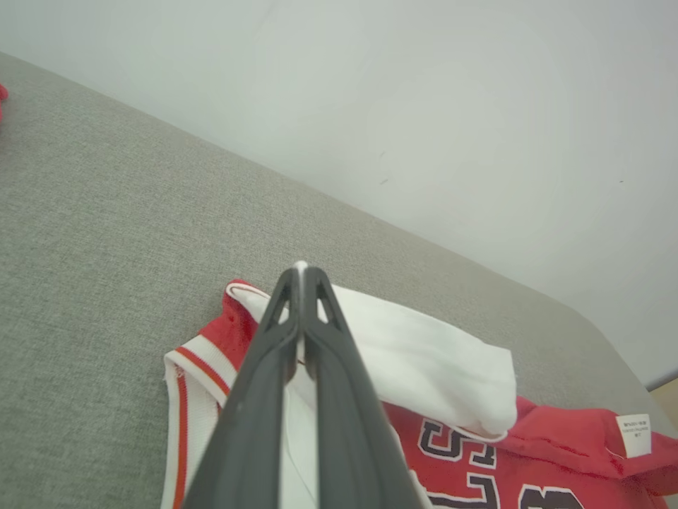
**Question:** Compare the surface at <573, 152> with the surface at <666, 244>: which one is closer to the camera?
**Answer:** The surface at <573, 152>.

**Question:** From where this photo was taken, how far away is the surface at <655, 288>?
**Answer:** 33.7 in.

**Question:** Looking at this photo, what's the depth of the surface at <528, 68>?
**Answer:** 20.2 in.

**Question:** So which is further, the surface at <90, 421> or the surface at <586, 463>?
**Answer:** The surface at <586, 463>.

**Question:** camera to the surface at <20, 158> distance pls
**Answer:** 7.6 in.

**Question:** What's the as-the-crow-flies distance from the surface at <20, 158> to the surface at <655, 288>?
**Answer:** 45.9 in.

